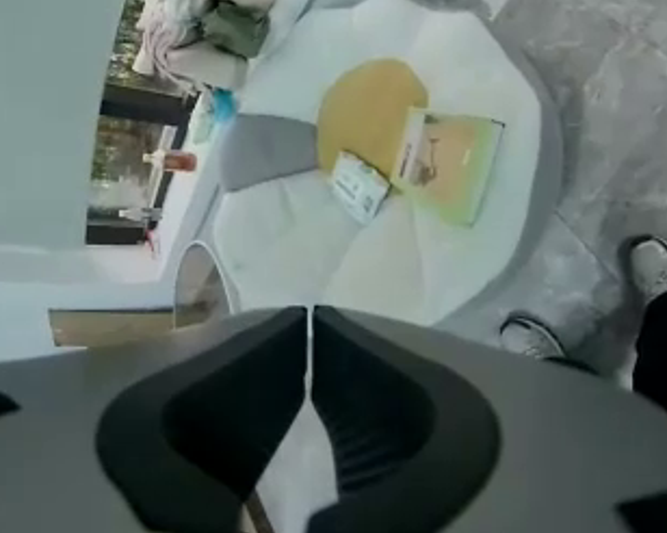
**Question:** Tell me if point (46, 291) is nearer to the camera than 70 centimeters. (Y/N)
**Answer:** N

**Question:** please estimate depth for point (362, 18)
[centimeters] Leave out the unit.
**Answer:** 64.5

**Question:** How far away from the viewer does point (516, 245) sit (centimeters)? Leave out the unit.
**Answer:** 48.3

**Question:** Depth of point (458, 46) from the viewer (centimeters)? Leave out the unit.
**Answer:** 51.2

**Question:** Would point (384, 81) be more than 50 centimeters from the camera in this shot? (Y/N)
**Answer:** Y

